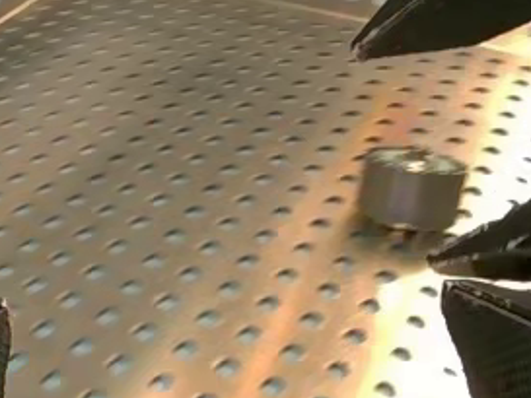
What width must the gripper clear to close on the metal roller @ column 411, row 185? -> I'd put it at 3.3 cm.
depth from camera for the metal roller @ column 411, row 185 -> About 26.2 cm.
